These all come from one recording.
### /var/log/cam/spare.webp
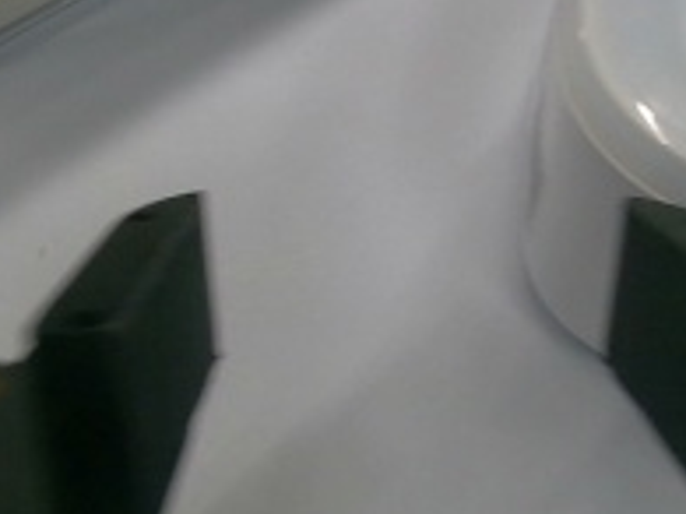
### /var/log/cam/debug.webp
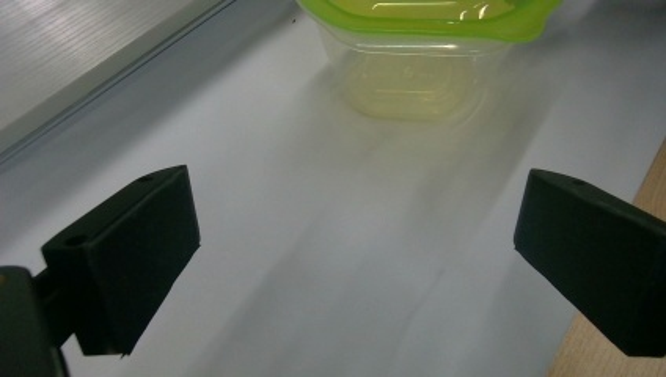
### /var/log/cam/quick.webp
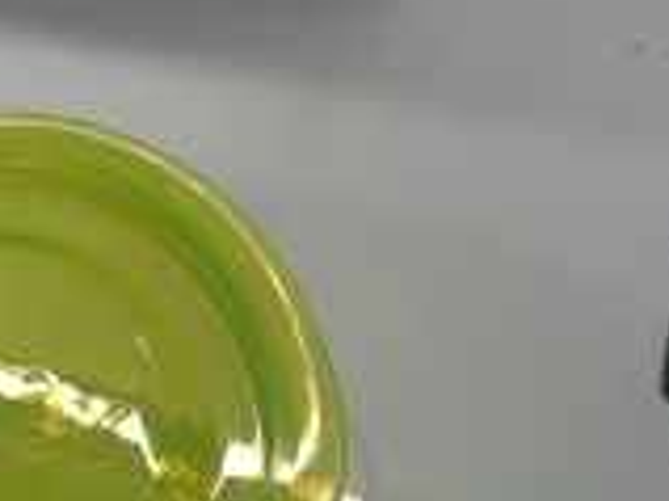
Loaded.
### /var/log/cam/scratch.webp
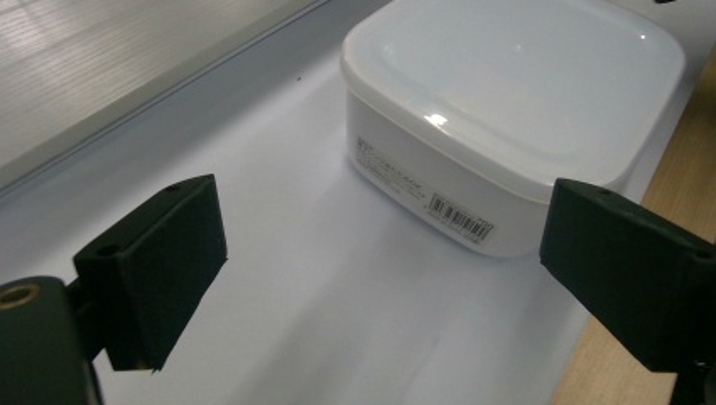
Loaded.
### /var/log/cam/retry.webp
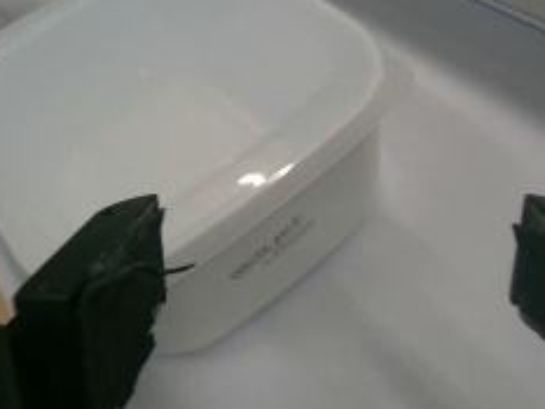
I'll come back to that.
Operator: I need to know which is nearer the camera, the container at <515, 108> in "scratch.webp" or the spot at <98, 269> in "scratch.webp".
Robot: the spot at <98, 269> in "scratch.webp"
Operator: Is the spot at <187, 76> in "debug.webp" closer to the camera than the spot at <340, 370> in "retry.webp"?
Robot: no
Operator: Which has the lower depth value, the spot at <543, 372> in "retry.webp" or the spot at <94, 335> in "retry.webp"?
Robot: the spot at <94, 335> in "retry.webp"
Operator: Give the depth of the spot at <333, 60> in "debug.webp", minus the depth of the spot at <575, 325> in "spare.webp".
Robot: 1.5 in
